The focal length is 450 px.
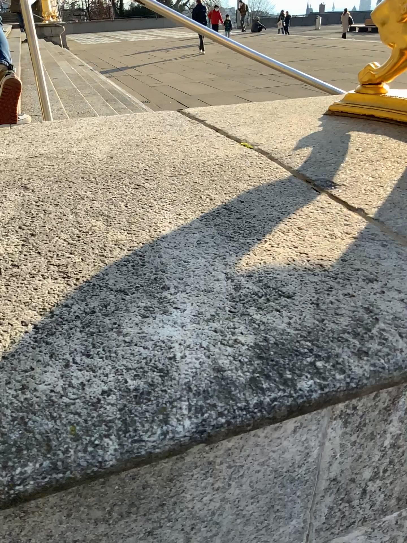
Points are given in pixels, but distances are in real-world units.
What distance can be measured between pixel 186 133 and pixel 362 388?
38.9 inches

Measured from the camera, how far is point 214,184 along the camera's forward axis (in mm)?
896

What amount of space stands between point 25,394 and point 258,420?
230mm

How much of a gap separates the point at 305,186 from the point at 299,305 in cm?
40

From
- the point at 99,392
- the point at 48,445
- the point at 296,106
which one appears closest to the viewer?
the point at 48,445

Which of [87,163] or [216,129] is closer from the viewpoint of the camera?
[87,163]

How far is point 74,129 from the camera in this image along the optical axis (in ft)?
4.56

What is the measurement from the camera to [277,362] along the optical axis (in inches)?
18.7

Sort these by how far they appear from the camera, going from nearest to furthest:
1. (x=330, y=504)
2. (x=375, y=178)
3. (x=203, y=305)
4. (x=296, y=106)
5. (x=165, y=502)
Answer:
(x=203, y=305) → (x=165, y=502) → (x=330, y=504) → (x=375, y=178) → (x=296, y=106)

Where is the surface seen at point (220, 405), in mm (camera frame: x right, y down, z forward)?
(17, 133, 430)

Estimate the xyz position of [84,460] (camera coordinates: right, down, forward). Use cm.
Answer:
(-10, 17, 39)

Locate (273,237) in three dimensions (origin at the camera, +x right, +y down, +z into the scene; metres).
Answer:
(0.11, -0.04, 0.70)

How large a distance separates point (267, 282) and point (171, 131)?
0.85 meters

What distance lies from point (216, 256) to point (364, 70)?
1088 millimetres

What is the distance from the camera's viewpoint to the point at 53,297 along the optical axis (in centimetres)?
58

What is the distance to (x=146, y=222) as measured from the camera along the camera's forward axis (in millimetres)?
751

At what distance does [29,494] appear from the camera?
15.0 inches

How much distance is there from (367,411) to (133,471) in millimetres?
370

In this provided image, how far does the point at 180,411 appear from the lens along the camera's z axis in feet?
1.40

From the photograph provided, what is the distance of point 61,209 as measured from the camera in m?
0.81

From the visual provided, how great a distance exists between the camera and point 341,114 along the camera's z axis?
147 centimetres

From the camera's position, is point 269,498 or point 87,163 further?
point 87,163

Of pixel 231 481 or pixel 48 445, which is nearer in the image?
pixel 48 445
